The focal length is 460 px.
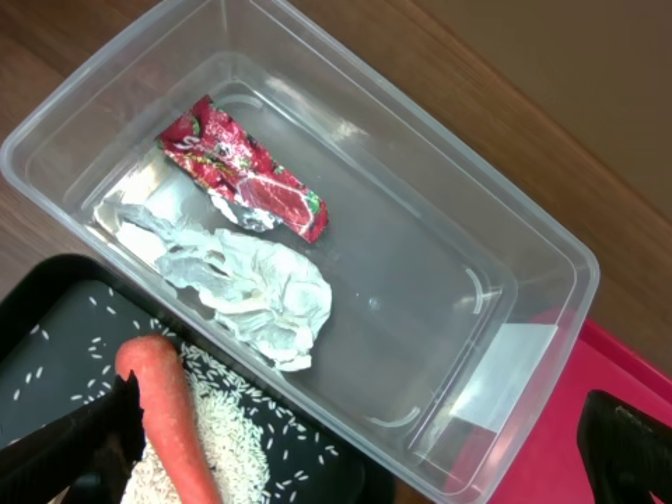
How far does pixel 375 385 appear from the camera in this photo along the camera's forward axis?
0.346 m

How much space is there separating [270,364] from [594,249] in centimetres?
31.9

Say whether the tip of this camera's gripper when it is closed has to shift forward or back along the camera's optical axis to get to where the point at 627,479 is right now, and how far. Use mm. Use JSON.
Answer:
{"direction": "back", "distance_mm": 18}

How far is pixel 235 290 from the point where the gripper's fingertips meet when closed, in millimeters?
230

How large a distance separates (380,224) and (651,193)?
0.286 metres

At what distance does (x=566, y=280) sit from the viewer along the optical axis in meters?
0.299

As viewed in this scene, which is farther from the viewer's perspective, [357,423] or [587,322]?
[587,322]

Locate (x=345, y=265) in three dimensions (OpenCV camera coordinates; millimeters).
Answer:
(8, 11, 361)

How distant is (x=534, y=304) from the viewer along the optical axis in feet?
1.077

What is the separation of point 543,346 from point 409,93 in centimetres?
25.3

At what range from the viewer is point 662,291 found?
16.53 inches

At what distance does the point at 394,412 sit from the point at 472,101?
11.45 inches

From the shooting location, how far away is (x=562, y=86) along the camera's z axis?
41.9cm

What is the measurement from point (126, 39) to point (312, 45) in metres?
0.111

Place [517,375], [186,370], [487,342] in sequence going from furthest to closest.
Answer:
1. [487,342]
2. [186,370]
3. [517,375]

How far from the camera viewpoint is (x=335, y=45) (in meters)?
0.291

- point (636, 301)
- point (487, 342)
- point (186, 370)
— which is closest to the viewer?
point (186, 370)

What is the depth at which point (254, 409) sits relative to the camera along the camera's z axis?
1.068 feet

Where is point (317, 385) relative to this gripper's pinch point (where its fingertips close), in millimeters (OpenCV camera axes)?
(-18, 65, 243)

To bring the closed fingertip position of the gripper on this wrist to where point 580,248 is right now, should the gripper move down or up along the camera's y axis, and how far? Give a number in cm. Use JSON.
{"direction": "up", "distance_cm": 3.6}

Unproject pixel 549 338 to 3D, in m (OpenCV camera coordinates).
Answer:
(0.138, 0.056, 0.284)

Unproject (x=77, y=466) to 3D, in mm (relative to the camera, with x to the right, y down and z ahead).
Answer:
(-43, 36, 78)

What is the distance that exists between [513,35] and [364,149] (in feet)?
0.617

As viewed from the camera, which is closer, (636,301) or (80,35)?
(80,35)

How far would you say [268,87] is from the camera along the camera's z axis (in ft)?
1.228

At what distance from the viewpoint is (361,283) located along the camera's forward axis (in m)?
0.361
